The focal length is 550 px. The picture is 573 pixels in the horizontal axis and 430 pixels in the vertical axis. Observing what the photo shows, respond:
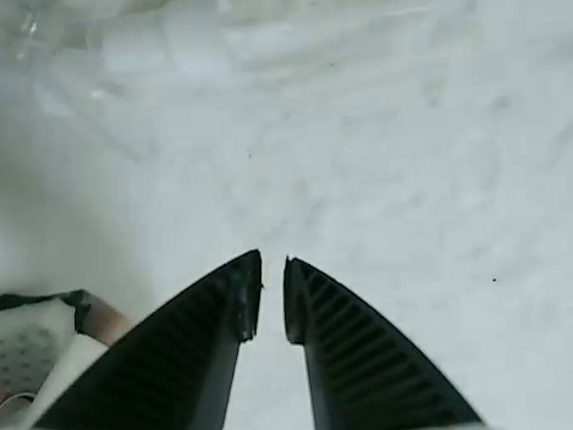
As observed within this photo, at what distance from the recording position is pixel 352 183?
0.668 ft

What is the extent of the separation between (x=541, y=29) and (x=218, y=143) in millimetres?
115

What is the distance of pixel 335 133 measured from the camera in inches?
7.73

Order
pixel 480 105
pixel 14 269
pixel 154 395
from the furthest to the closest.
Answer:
pixel 14 269 > pixel 480 105 > pixel 154 395

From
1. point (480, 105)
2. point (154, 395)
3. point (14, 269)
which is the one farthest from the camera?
point (14, 269)

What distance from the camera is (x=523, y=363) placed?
0.23 meters

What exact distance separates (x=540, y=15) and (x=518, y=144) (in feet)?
0.14

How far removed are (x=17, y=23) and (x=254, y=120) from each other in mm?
84

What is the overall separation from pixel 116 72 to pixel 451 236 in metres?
0.14

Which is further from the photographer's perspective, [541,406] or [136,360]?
[541,406]

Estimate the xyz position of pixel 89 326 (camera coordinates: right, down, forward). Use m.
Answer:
(-0.091, 0.052, 0.259)

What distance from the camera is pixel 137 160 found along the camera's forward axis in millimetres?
211

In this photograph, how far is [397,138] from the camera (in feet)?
0.63

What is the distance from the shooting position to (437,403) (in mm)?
90

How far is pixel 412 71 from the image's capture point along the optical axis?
0.586ft

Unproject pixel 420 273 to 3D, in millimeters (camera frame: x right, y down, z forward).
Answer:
(54, 23, 219)

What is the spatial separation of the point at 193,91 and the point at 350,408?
138 mm

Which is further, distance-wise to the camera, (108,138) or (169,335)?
(108,138)

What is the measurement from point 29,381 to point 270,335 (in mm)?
112

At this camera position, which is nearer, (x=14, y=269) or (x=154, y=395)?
(x=154, y=395)

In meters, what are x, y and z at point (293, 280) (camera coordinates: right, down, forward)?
(0.002, 0.015, 0.130)

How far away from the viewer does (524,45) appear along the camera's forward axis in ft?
0.56

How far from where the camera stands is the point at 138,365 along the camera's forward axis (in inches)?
3.91
